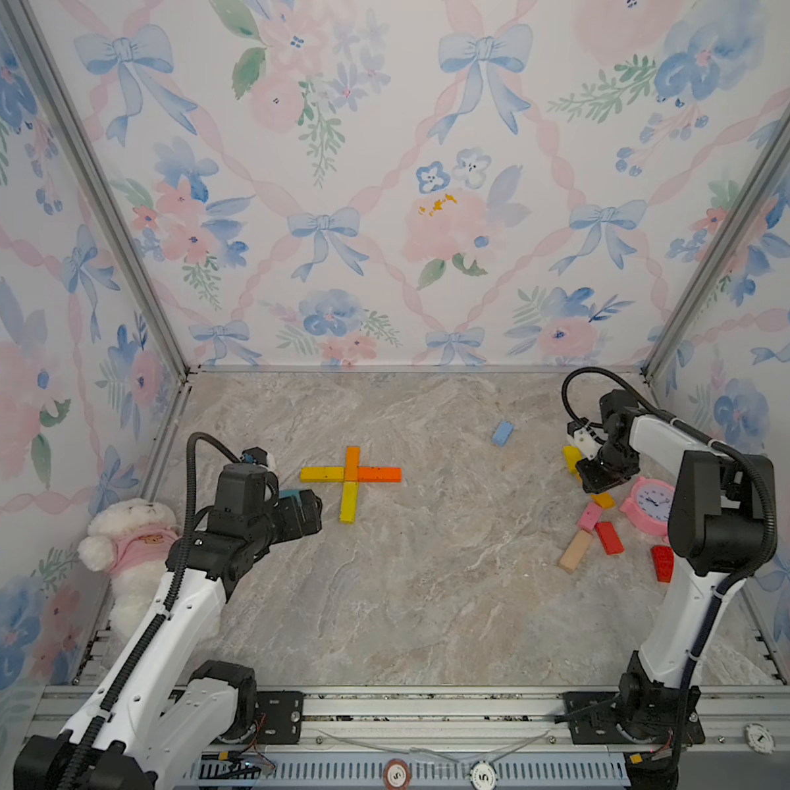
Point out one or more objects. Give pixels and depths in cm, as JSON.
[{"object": "red-orange long block", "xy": [365, 473], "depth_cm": 102.6}, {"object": "lime yellow long block", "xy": [349, 495], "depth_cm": 99.7}, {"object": "amber orange long block", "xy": [354, 461], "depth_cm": 105.4}]
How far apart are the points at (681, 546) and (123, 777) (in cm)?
59.8
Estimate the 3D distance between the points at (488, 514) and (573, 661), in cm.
28.9
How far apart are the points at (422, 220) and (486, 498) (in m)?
0.57
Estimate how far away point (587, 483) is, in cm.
92.2
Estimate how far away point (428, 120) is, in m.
0.84
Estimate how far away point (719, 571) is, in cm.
57.3
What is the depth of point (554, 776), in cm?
71.2
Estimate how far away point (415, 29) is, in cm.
74.2
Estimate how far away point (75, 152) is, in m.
0.82
